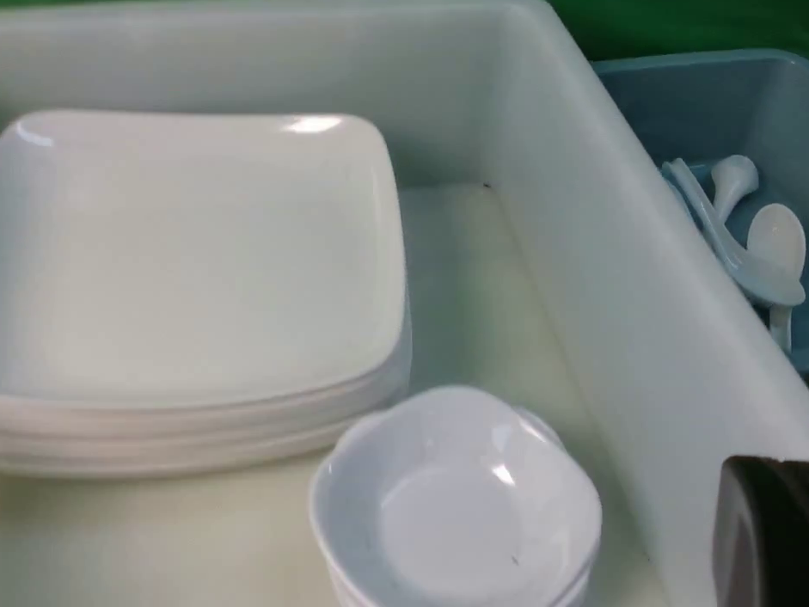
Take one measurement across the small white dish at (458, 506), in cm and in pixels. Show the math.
Actual size ≈ 13.4 cm
Edge pixels: (310, 496), (597, 496)
Size in pixels = 597 − 310 = 287 px
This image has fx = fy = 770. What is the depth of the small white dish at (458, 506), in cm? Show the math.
Depth = focal length × actual size / size in pixels = 770 × 13.4 / 287 = 36.0 cm
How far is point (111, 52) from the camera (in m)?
0.47
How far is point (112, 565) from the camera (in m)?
0.37
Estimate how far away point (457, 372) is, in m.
0.48
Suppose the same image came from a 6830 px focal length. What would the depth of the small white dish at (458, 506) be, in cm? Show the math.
Depth = focal length × actual size / size in pixels = 6830 × 13.4 / 287 = 318.9 cm
